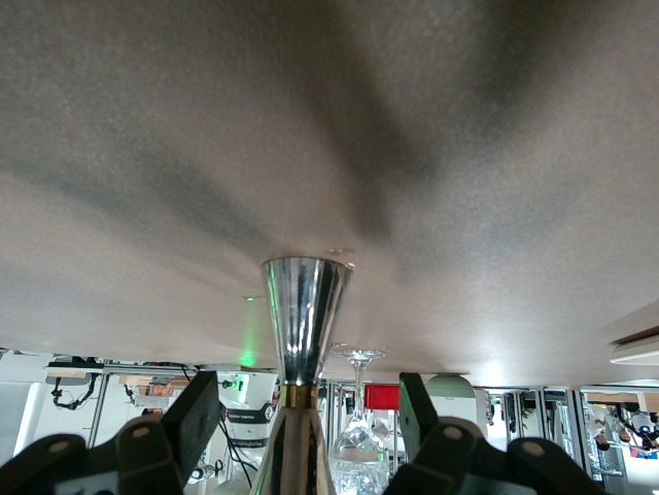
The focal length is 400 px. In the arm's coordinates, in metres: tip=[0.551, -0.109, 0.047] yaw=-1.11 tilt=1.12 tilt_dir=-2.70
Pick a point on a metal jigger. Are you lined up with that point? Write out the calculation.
Metal jigger: pixel (305, 286)
Going straight down, the gripper lands at: (312, 276)
Error right in the image: about -0.002 m
Error up in the image: about 0.021 m, after correcting for the viewing angle (in raw pixels, the point is below the landing spot)
Image right, in the arm's axes = (cos(yaw), sin(yaw)) = (cos(-1.11), sin(-1.11)) = (0.445, -0.896)
Image up, in the arm's axes = (-sin(yaw), cos(yaw)) = (0.896, 0.445)
Move = error right * image right + error up * image up = -0.002 * (0.445, -0.896) + 0.021 * (0.896, 0.445) = (0.018, 0.011) m
Goal = tip + move = (0.551, -0.109) + (0.018, 0.011) = (0.569, -0.098) m
Length of the move = sqrt(0.018^2 + 0.011^2) = 0.021 m
Lined up (within 0.02 m)? 0.021 >= 0.02, so no
